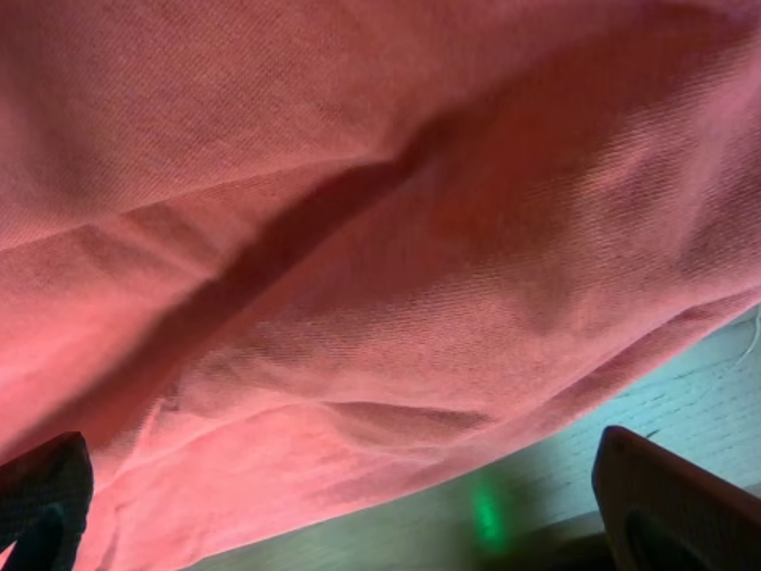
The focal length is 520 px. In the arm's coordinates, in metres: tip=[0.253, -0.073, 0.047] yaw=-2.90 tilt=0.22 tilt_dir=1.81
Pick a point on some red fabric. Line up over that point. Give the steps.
Red fabric: pixel (290, 243)
Going straight down, the gripper lands at: (338, 353)
Offset right in the image ≈ -0.013 m
Offset up in the image ≈ 0.011 m
Image right, in the arm's axes = (cos(yaw), sin(yaw)) = (cos(-2.90), sin(-2.90)) = (-0.971, -0.239)
Image up, in the arm's axes = (-sin(yaw), cos(yaw)) = (0.239, -0.971)
Move = offset right × image right + offset up × image up = -0.013 × (-0.971, -0.239) + 0.011 × (0.239, -0.971) = (0.015, -0.008) m
New position = tip + move = (0.253, -0.073) + (0.015, -0.008) = (0.268, -0.081) m
Length of the move = √(0.015² + (-0.008)²) = 0.017 m
Lined up before moving (within 0.02 m)? 0.017 < 0.02, so yes
